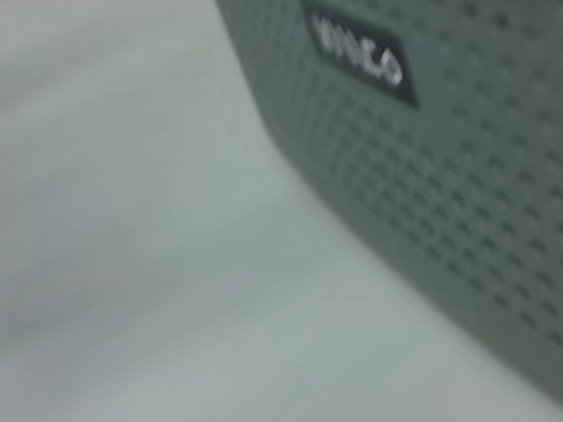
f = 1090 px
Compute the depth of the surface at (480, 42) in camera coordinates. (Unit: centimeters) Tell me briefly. The surface at (480, 42) sits about 23.4 cm away.
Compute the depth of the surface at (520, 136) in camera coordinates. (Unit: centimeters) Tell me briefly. The surface at (520, 136) sits about 24.2 cm away.
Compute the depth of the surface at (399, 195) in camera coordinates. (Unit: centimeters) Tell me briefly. The surface at (399, 195) sits about 31.7 cm away.
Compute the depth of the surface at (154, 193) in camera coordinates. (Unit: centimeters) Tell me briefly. The surface at (154, 193) sits about 45.6 cm away.
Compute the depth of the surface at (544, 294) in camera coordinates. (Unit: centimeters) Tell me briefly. The surface at (544, 294) sits about 27.1 cm away.
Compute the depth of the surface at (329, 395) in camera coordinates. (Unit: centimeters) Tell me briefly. The surface at (329, 395) sits about 33.7 cm away.
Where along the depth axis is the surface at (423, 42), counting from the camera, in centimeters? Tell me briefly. Estimated at 25.7 cm.
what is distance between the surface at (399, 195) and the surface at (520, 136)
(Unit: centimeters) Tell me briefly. Around 7.8 cm, point to point.
